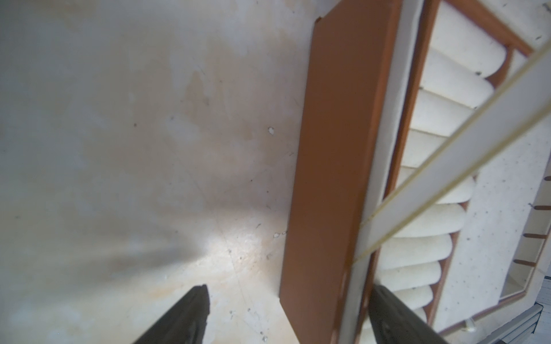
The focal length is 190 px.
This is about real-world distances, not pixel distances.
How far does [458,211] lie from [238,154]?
0.120 m

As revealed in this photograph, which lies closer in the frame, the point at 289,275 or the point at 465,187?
the point at 465,187

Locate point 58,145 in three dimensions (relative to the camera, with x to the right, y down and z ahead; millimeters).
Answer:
(-89, -13, 77)

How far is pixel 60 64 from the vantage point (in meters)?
0.073

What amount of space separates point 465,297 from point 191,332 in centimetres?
16.4

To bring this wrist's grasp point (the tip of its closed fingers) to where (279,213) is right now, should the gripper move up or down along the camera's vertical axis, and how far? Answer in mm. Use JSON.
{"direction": "up", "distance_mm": 31}

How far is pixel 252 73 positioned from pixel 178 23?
36 millimetres

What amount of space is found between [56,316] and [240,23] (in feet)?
0.507

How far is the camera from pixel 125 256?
0.310ft

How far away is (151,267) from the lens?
0.100m

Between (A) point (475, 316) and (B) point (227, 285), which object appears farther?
(A) point (475, 316)

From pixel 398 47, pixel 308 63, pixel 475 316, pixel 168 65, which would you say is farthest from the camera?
pixel 475 316

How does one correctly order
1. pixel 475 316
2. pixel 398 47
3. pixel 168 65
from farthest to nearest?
1. pixel 475 316
2. pixel 168 65
3. pixel 398 47

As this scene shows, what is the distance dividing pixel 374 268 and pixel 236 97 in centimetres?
9.7

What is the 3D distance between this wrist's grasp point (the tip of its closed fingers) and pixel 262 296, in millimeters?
46

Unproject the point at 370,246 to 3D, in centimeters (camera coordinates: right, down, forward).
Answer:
(3.4, 2.3, 7.2)

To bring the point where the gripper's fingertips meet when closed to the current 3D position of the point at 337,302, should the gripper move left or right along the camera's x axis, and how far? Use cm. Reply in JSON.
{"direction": "right", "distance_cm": 2.4}

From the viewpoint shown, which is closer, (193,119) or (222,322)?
(193,119)

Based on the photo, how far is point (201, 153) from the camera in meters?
0.098

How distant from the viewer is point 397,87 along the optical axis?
0.207 feet

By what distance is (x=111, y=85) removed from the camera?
3.13 inches

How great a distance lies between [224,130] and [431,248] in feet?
0.394

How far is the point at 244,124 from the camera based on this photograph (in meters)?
0.104

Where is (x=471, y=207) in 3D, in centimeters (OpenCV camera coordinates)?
(10.3, 1.3, 10.5)

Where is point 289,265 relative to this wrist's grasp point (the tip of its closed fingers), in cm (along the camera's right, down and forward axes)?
(0.5, 0.1, 2.9)

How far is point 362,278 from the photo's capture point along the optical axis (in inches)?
3.05

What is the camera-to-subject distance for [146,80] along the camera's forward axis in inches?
3.30
